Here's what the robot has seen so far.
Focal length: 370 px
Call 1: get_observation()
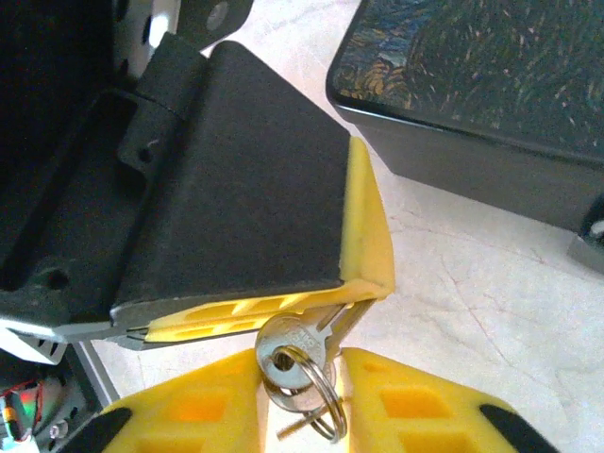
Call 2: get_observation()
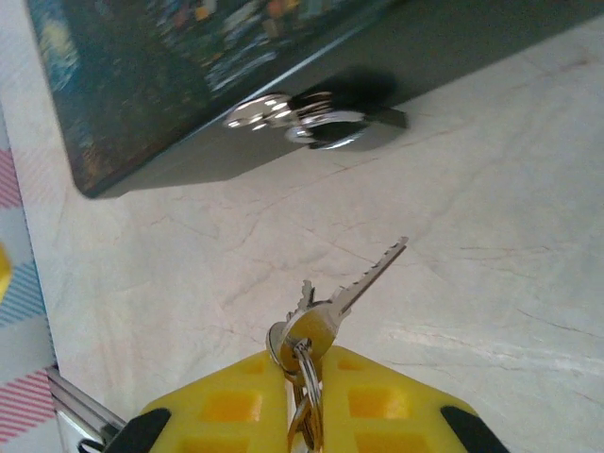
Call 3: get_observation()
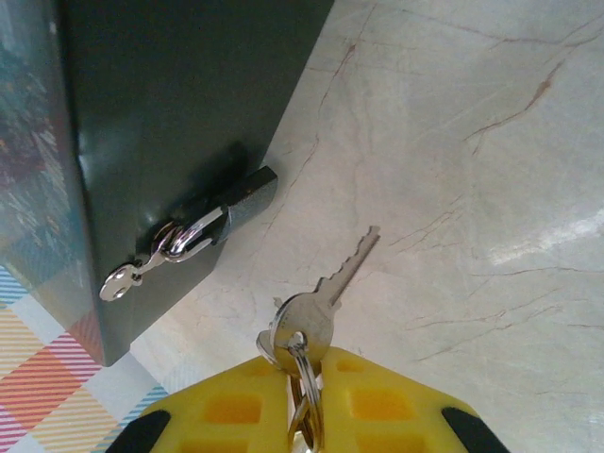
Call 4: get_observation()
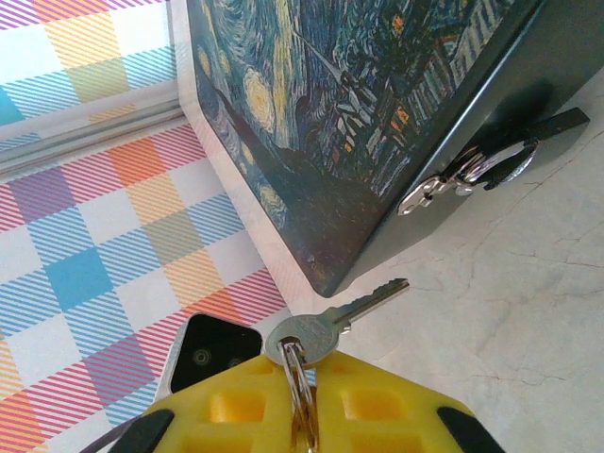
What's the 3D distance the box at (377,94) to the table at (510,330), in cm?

18.3 cm

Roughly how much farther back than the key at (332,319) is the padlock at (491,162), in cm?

3.6 cm

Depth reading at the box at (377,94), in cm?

10.8 cm

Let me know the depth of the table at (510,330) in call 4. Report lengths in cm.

22.0 cm

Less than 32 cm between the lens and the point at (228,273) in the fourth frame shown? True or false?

false

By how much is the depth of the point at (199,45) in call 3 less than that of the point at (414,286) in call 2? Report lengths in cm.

9.7 cm

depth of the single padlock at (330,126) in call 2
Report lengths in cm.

13.2 cm

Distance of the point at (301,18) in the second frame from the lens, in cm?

8.3 cm

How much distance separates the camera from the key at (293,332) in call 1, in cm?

8.2 cm

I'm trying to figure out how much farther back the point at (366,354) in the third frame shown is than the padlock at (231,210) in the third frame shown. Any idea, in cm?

6.5 cm

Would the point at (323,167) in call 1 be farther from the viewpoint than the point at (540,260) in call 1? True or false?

false

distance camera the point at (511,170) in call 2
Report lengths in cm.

13.7 cm

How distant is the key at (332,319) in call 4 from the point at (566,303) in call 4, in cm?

15.4 cm

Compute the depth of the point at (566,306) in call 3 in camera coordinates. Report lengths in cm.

12.0 cm

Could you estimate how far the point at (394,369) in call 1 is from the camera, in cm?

7.7 cm

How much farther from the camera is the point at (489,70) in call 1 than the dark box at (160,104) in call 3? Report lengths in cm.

4.7 cm

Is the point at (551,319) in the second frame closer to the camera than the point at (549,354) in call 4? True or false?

true

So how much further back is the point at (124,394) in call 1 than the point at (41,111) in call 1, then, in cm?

23.6 cm

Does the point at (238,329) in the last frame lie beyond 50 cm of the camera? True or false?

false

